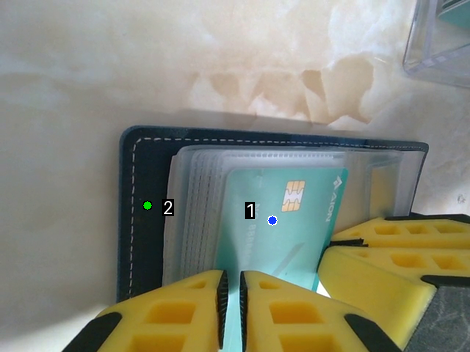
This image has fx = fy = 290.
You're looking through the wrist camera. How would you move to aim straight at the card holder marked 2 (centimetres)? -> Left by 2.4 cm / up by 3.0 cm.
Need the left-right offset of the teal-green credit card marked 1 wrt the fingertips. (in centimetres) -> Right by 1.3 cm.
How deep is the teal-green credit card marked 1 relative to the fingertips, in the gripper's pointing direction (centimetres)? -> About 1.1 cm.
